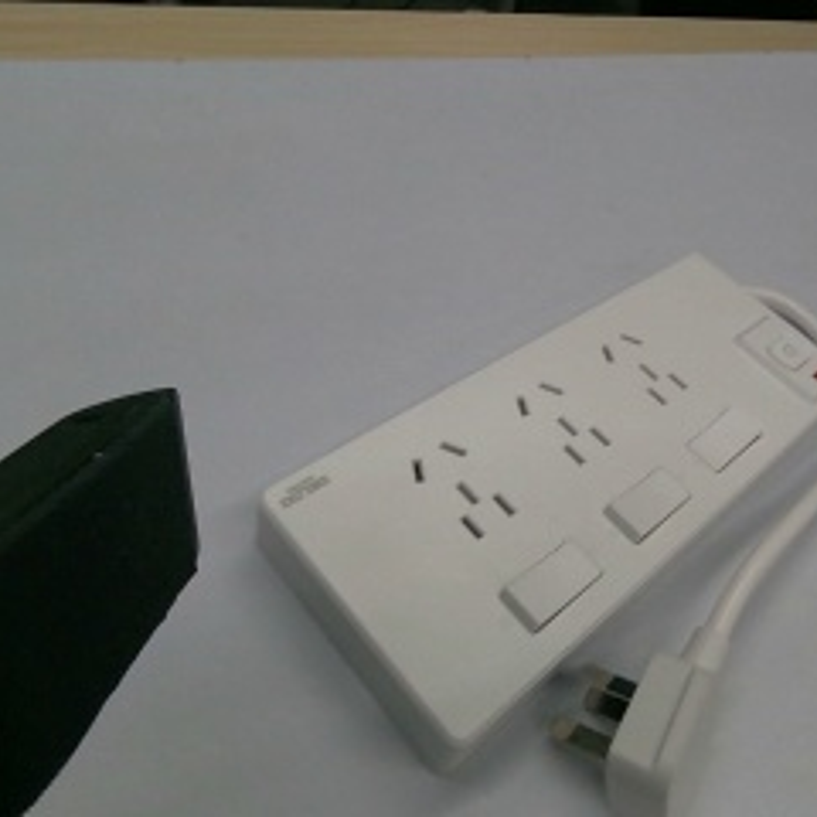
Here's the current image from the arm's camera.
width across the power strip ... 8.5 cm
